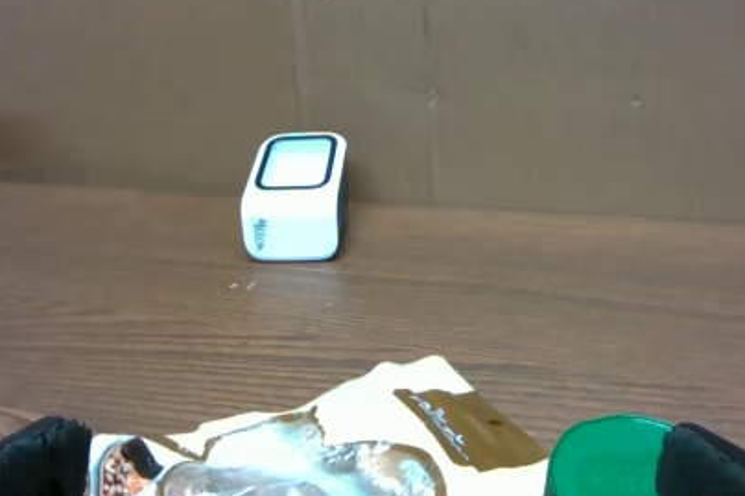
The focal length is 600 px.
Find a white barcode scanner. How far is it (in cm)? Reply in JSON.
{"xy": [295, 188], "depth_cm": 55.4}
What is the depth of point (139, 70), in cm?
72.4
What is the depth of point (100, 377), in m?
0.420
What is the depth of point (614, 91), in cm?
55.8
